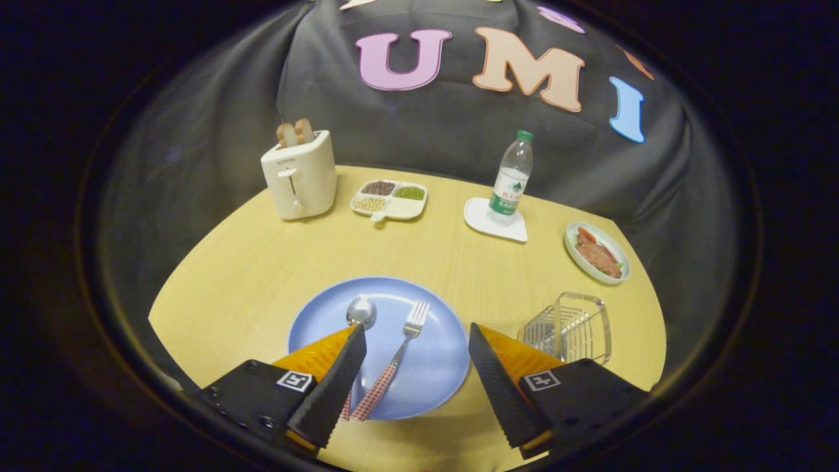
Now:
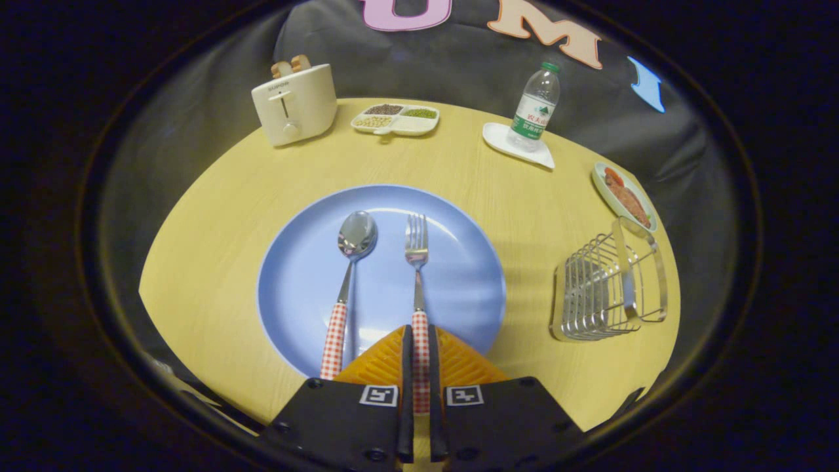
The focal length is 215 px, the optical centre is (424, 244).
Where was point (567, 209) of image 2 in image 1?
[536, 279]
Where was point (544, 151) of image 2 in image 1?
[519, 223]
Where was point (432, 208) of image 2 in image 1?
[418, 294]
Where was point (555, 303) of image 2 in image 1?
hidden
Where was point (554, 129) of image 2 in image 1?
[534, 190]
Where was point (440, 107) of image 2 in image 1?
[428, 182]
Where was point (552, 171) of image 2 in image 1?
[524, 243]
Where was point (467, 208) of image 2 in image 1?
[446, 290]
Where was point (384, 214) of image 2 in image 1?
[380, 299]
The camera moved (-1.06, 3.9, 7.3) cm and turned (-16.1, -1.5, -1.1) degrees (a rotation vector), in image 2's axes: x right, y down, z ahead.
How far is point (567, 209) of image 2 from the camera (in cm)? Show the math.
Same point in image 1: (536, 279)
Lens distortion: too large to triangulate
Estimated depth ≈ 26.9 cm
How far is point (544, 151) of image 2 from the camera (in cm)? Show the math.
Same point in image 1: (519, 223)
Lens distortion: too large to triangulate
Estimated depth ≈ 34.5 cm
